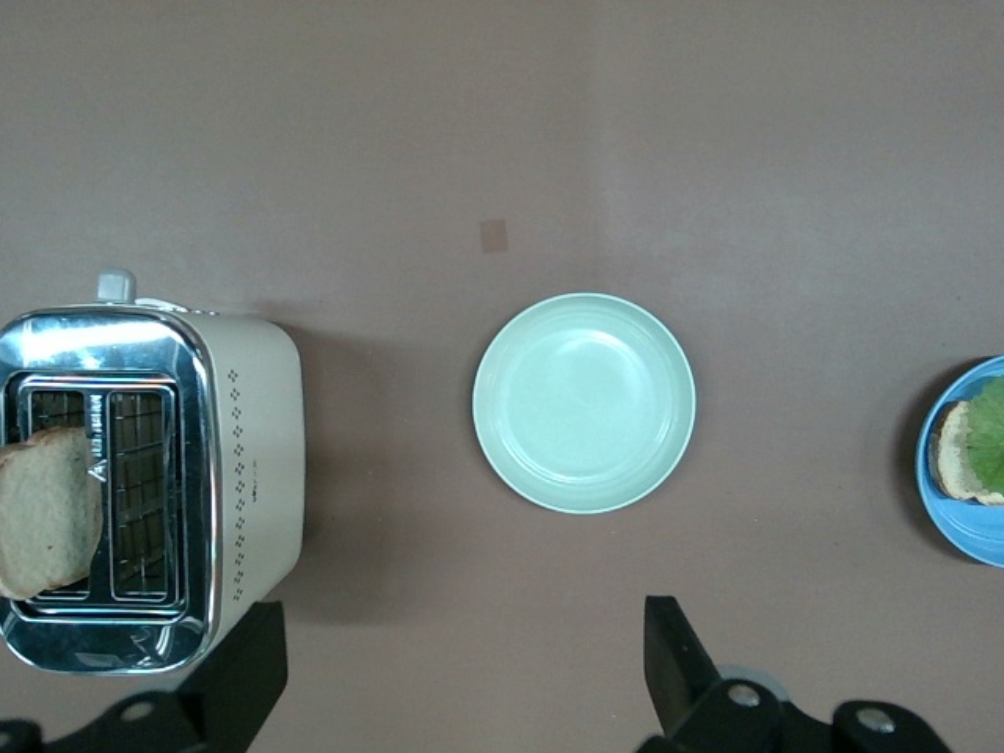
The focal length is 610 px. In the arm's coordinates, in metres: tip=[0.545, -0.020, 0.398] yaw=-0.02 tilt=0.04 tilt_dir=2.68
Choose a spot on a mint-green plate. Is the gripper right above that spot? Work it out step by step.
Mint-green plate: pixel (584, 383)
Spot straight below the gripper: (511, 420)
Gap right in the picture: about 0.067 m
Gap up in the picture: about 0.032 m
Picture right, in the arm's axes = (cos(yaw), sin(yaw)) = (cos(-0.02), sin(-0.02)) = (1.000, -0.020)
Picture up, in the arm's axes = (-sin(yaw), cos(yaw)) = (0.020, 1.000)
Move = gap right * picture right + gap up * picture up = 0.067 * (1.000, -0.020) + 0.032 * (0.020, 1.000) = (0.068, 0.031) m
Goal = tip + move = (0.545, -0.020) + (0.068, 0.031) = (0.613, 0.011) m
Length of the move = sqrt(0.068^2 + 0.031^2) = 0.075 m
Lined up (within 0.02 m)? 0.075 >= 0.02, so no
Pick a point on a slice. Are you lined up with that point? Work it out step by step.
Slice: pixel (50, 498)
Spot straight below the gripper: (511, 420)
Gap right in the picture: about -0.291 m
Gap up in the picture: about -0.022 m
Picture right, in the arm's axes = (cos(yaw), sin(yaw)) = (cos(-0.02), sin(-0.02)) = (1.000, -0.020)
Picture up, in the arm's axes = (-sin(yaw), cos(yaw)) = (0.020, 1.000)
Move = gap right * picture right + gap up * picture up = -0.291 * (1.000, -0.020) + (-0.022) * (0.020, 1.000) = (-0.291, -0.016) m
Goal = tip + move = (0.545, -0.020) + (-0.291, -0.016) = (0.254, -0.036) m
Length of the move = sqrt((-0.291)^2 + (-0.016)^2) = 0.291 m
Lined up (within 0.02 m)? 0.291 >= 0.02, so no
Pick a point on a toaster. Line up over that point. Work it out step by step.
Toaster: pixel (182, 396)
Spot straight below the gripper: (511, 420)
Gap right in the picture: about -0.207 m
Gap up in the picture: about 0.042 m
Picture right, in the arm's axes = (cos(yaw), sin(yaw)) = (cos(-0.02), sin(-0.02)) = (1.000, -0.020)
Picture up, in the arm's axes = (-sin(yaw), cos(yaw)) = (0.020, 1.000)
Move = gap right * picture right + gap up * picture up = -0.207 * (1.000, -0.020) + 0.042 * (0.020, 1.000) = (-0.206, 0.046) m
Goal = tip + move = (0.545, -0.020) + (-0.206, 0.046) = (0.339, 0.026) m
Length of the move = sqrt((-0.206)^2 + 0.046^2) = 0.211 m
Lined up to begin with (within 0.02 m)? 0.211 >= 0.02, so no
